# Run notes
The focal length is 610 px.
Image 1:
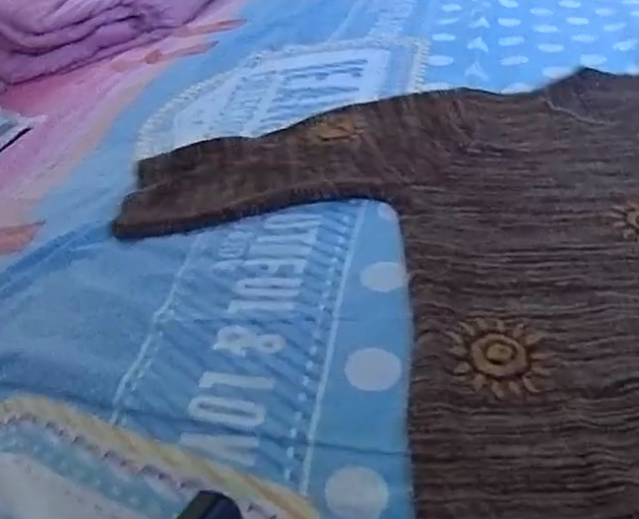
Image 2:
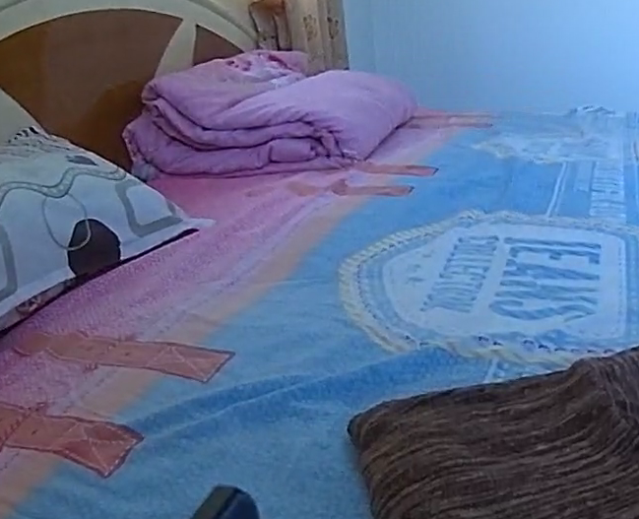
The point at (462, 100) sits 240.5 centimetres from the camera.
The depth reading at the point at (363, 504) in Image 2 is 31.9 centimetres.
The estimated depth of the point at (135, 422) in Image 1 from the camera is 32.6 centimetres.
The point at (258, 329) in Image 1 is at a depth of 36.3 centimetres.
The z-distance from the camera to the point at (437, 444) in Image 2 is 30.1 centimetres.
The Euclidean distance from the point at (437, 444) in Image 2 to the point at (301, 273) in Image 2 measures 35.4 centimetres.
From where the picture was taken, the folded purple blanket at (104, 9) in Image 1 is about 103.2 centimetres away.
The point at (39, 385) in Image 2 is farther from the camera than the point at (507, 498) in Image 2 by 23.7 centimetres.
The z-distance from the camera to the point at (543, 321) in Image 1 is 31.1 centimetres.
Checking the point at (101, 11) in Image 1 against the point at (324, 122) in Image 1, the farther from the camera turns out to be the point at (101, 11) in Image 1.
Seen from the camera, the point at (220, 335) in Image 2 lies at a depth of 53.0 centimetres.
